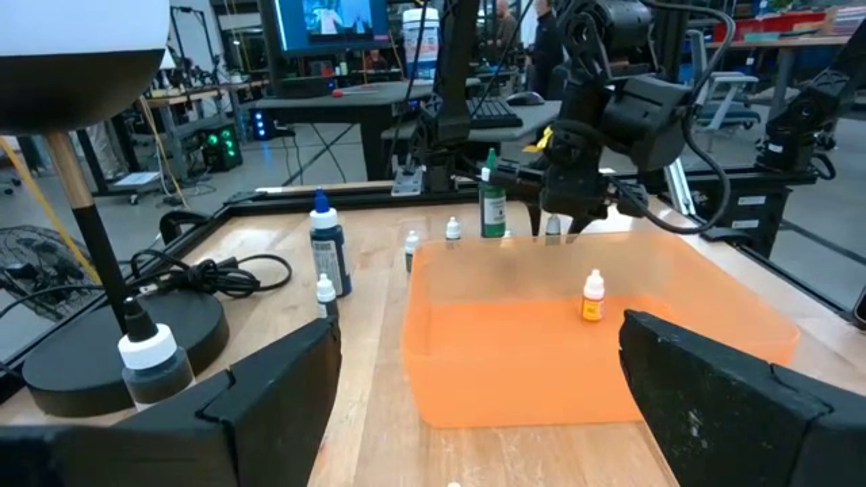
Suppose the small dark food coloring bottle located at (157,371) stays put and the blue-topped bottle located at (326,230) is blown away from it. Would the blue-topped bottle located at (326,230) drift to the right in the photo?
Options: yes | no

yes

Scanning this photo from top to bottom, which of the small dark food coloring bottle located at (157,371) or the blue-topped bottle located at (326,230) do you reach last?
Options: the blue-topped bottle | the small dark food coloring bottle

the small dark food coloring bottle

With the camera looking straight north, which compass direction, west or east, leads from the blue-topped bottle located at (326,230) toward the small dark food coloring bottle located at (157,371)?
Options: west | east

west

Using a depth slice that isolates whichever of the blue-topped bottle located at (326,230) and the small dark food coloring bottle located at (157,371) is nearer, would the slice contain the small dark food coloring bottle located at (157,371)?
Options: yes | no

yes

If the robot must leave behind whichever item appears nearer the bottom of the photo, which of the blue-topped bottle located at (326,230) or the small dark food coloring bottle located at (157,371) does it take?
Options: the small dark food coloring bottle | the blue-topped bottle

the blue-topped bottle

